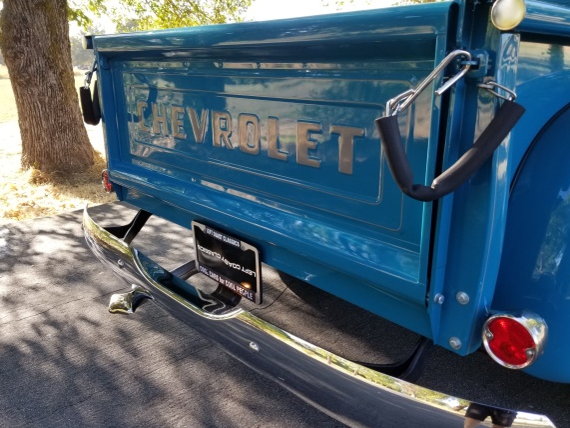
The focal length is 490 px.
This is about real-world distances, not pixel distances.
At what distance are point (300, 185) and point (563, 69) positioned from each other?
0.95 m

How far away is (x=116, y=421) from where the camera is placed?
2.30 meters

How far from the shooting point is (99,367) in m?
2.71

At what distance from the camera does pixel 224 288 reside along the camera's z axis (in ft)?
8.06

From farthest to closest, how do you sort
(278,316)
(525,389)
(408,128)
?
(278,316) > (525,389) > (408,128)

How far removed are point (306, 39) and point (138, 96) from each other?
4.51 ft

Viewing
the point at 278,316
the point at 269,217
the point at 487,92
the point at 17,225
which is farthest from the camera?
the point at 17,225

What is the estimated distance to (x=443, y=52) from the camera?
1258 millimetres

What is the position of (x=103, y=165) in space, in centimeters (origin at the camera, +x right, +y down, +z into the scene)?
(-265, -71, 720)

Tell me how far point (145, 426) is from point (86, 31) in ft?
29.7

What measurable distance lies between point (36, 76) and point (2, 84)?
32.7 m

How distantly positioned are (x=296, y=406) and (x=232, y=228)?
0.94 m

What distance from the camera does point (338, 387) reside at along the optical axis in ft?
5.33

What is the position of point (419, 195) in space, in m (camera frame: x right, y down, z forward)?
(0.32, -0.04, 1.17)

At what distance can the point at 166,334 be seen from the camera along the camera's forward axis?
3032 mm

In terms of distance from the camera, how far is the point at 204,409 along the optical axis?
2374 mm

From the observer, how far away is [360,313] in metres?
3.26

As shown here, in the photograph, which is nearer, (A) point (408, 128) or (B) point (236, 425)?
(A) point (408, 128)

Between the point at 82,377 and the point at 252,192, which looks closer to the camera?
the point at 252,192

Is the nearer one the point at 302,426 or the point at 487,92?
the point at 487,92

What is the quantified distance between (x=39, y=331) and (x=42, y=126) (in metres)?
4.32

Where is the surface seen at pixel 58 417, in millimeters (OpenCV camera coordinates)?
(-1080, 968, 2332)

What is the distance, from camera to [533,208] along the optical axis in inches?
58.8
